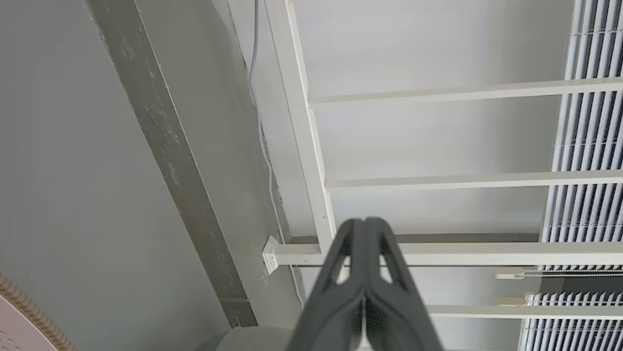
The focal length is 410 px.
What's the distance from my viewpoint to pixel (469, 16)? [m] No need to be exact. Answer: 0.87 meters.
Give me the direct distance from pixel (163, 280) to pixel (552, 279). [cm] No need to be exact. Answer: 90 centimeters.
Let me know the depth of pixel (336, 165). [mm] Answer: 1126 millimeters.
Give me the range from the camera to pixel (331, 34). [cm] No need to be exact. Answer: 96 centimeters.
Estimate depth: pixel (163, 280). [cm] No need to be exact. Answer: 75 centimeters.
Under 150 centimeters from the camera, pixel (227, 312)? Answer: Yes.
